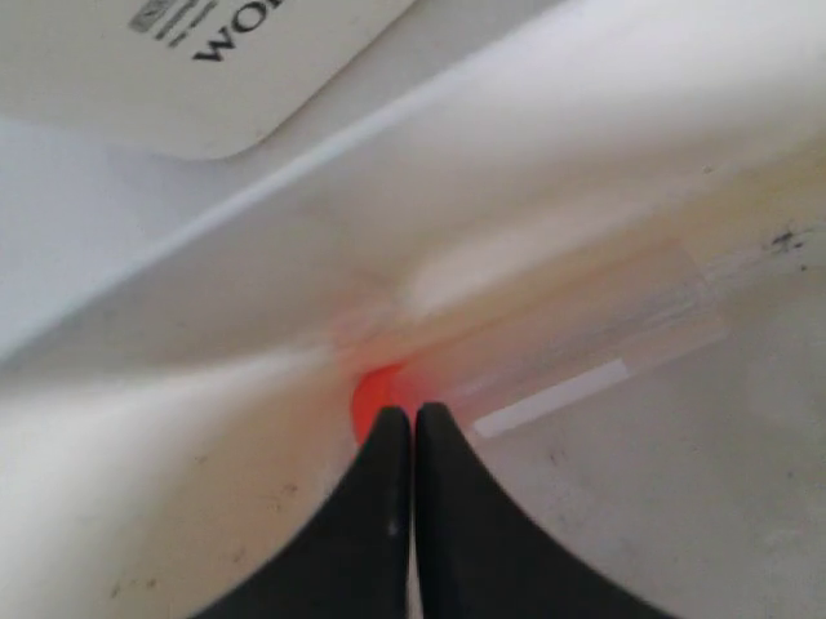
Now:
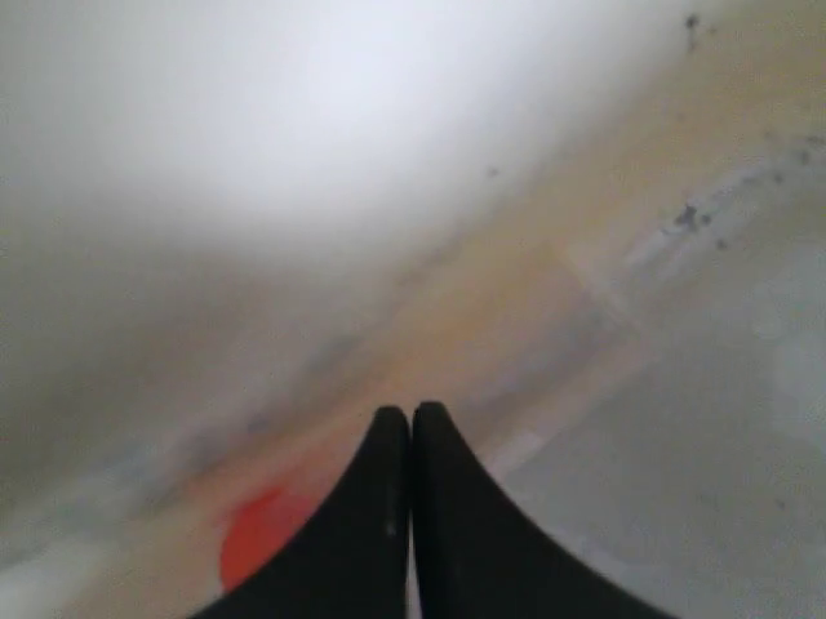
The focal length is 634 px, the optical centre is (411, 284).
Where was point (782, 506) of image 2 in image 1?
[785, 466]
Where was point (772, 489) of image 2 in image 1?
[781, 453]
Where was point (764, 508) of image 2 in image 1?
[771, 465]
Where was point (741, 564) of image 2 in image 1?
[741, 499]
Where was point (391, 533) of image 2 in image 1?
on the gripper
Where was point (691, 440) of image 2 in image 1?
[732, 404]
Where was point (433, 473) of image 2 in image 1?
on the gripper
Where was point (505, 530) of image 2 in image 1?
on the gripper
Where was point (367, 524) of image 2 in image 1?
on the gripper
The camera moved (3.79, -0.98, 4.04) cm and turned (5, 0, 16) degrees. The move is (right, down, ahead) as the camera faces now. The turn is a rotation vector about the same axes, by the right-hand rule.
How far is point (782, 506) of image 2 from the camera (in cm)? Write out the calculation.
Match in image 1: (785, 466)
Lens distortion: small
With the camera's turn undone = (785, 466) rotated by (-5, 0, -16) degrees = (837, 413)
Parallax in y = 413 − 506 = -93 px
Pixels from centre = 413 − 284 = 129 px
Depth = (focal length × move down − pixels from centre × move ahead) / parallax = (634 × (-0.98) − 129 × 4.04) / (-93) = (-621.32 − 521.16) / (-93) = -1142.48 / (-93) = 12.3 cm
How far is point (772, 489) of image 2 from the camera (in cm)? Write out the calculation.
Match in image 1: (781, 453)
Lens distortion: small
With the camera's turn undone = (781, 453) rotated by (-5, 0, -16) degrees = (829, 401)
Parallax in y = 401 − 489 = -88 px
Pixels from centre = 401 − 284 = 117 px
Depth = (focal length × move down − pixels from centre × move ahead) / parallax = (634 × (-0.98) − 117 × 4.04) / (-88) = (-621.32 − 472.68) / (-88) = -1094 / (-88) = 12.4 cm
